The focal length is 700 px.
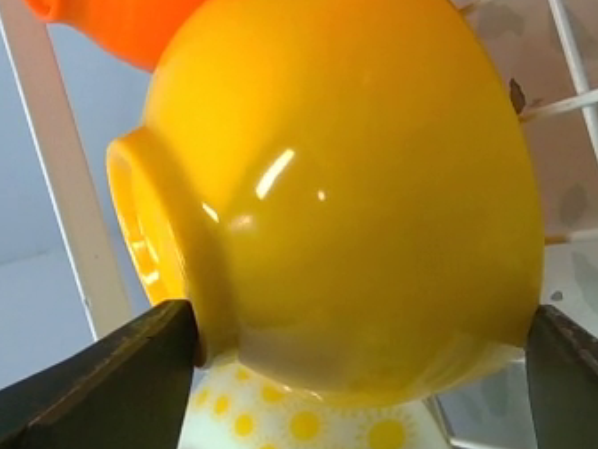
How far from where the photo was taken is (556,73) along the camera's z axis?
18.0 cm

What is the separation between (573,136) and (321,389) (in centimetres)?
10.0

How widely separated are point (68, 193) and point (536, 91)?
0.527ft

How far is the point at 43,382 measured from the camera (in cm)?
10.3

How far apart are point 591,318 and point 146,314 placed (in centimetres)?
12.6

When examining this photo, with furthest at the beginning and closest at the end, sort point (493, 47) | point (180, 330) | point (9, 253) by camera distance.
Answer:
point (9, 253), point (493, 47), point (180, 330)

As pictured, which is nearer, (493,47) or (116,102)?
(493,47)

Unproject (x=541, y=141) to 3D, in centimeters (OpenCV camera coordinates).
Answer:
(6.9, -2.4, 19.1)

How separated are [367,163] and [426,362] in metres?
0.039

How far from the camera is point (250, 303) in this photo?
12.4cm

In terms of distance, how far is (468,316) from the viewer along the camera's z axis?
0.121m

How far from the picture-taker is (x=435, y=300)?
11.7cm

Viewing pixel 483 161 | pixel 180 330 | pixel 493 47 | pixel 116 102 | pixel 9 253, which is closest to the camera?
pixel 483 161

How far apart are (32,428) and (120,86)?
0.448 meters

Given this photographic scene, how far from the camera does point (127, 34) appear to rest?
0.189 m

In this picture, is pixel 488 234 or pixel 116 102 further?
pixel 116 102

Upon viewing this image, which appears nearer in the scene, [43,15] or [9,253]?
[43,15]

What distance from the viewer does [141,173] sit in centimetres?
13.1

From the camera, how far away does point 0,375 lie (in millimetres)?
567

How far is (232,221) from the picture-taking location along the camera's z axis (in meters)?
0.121

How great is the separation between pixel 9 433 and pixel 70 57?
423mm

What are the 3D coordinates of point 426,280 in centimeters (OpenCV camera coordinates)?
(2.2, 0.9, 11.6)

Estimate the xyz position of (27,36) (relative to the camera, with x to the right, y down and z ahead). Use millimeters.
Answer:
(-93, -65, 251)
